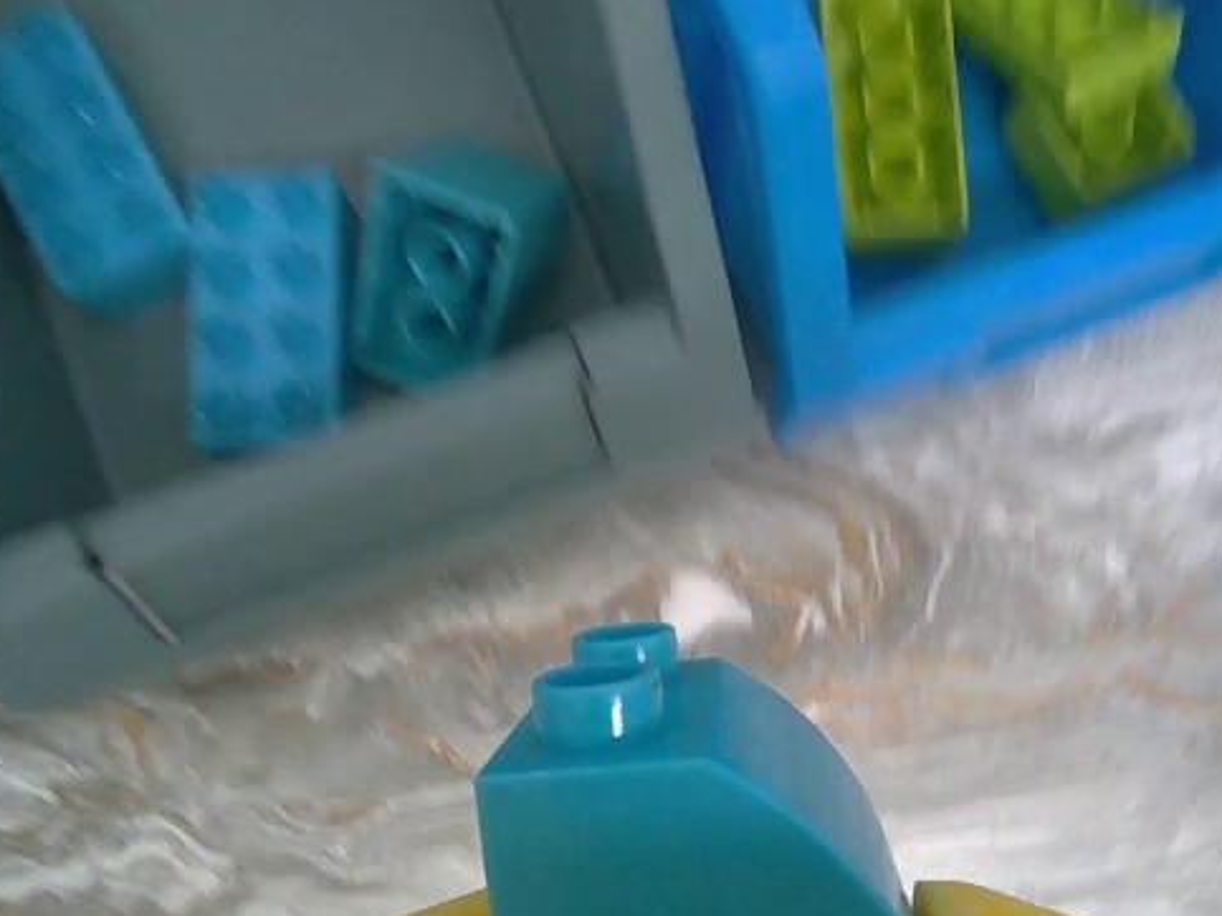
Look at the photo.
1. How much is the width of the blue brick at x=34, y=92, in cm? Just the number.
3.3
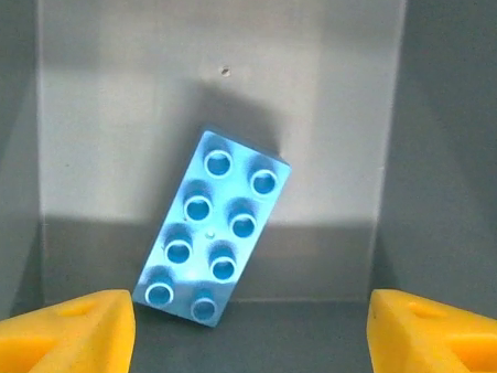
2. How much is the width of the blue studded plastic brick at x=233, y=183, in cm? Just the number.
3.1
